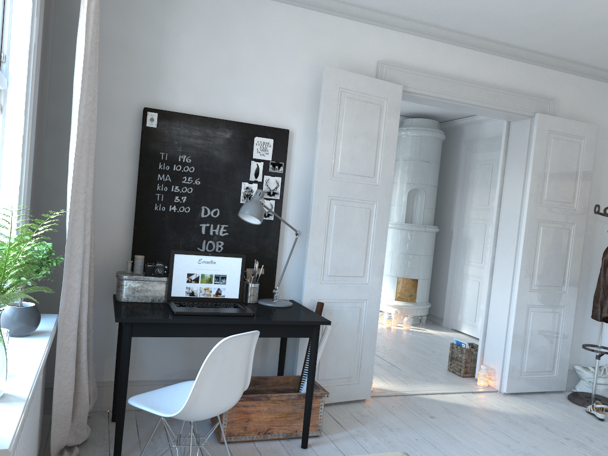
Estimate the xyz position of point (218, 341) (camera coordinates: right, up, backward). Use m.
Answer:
(-0.58, -0.70, -3.57)

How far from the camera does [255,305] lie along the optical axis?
10.7ft

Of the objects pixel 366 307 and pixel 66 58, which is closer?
pixel 66 58

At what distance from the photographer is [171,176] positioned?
3318 millimetres

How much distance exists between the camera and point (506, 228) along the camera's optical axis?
454cm

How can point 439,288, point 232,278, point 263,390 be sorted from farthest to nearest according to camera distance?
point 439,288 → point 263,390 → point 232,278

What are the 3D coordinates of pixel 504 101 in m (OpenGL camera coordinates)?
(1.60, 1.09, -4.21)

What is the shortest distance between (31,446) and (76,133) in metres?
1.37

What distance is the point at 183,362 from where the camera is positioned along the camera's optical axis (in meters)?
3.50

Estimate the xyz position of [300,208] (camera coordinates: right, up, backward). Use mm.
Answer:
(-27, 208, -3703)

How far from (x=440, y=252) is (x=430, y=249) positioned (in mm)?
492

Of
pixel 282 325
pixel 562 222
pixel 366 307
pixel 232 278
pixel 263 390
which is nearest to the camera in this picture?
pixel 282 325

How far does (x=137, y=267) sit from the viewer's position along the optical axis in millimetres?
3081

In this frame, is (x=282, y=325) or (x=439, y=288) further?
(x=439, y=288)

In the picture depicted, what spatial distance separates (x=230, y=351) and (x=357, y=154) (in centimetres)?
192

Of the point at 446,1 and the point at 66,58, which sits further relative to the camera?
the point at 446,1

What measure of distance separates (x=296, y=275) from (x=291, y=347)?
0.52m

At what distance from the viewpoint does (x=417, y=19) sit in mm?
3787

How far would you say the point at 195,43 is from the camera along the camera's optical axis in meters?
3.36

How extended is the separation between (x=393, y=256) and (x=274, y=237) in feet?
12.0

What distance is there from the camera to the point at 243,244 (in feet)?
11.5

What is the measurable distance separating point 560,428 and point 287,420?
204 centimetres

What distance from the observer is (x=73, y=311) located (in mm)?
2485
